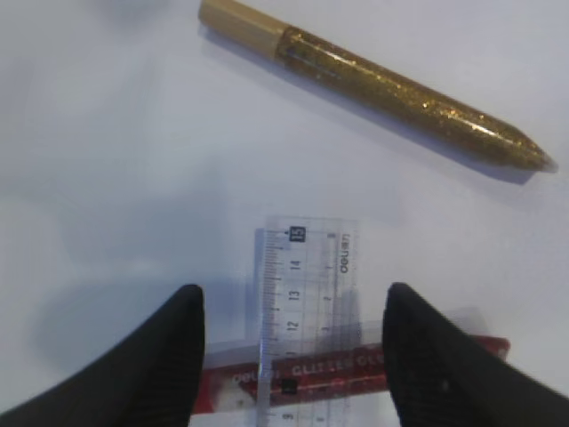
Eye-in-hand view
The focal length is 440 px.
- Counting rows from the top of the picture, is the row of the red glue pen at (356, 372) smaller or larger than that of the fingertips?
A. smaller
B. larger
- B
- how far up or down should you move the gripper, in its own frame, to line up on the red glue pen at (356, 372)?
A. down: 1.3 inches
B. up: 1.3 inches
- A
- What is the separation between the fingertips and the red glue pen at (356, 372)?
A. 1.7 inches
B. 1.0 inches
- A
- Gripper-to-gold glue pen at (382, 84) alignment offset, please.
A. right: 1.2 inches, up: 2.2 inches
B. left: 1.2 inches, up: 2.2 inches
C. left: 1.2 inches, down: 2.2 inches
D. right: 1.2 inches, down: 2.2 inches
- A
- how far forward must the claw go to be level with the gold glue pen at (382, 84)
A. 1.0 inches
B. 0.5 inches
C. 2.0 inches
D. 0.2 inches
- C
